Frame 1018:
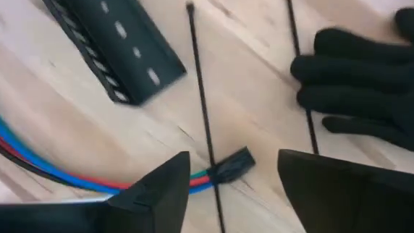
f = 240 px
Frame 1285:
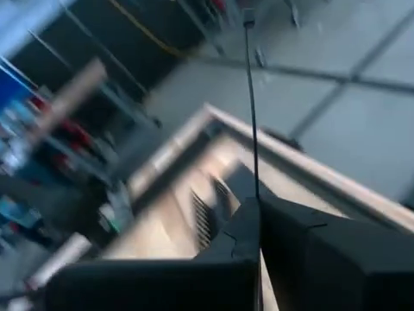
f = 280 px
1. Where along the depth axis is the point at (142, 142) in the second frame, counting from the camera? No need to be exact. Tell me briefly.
2551 mm from the camera.
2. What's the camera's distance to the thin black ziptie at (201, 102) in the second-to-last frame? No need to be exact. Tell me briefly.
Depth: 196 mm.
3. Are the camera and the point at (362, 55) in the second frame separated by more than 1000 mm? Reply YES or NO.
YES.
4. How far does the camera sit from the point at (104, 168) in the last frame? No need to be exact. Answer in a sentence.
It's 2643 mm away.
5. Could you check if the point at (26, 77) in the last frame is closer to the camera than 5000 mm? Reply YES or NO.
YES.
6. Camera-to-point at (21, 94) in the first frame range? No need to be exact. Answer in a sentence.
It's roughly 207 mm from the lens.
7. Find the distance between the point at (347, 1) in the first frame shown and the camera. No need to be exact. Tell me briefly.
192 mm, roughly.
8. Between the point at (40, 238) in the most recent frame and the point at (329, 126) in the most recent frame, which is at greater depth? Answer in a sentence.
I'd go with the point at (40, 238) in the most recent frame.
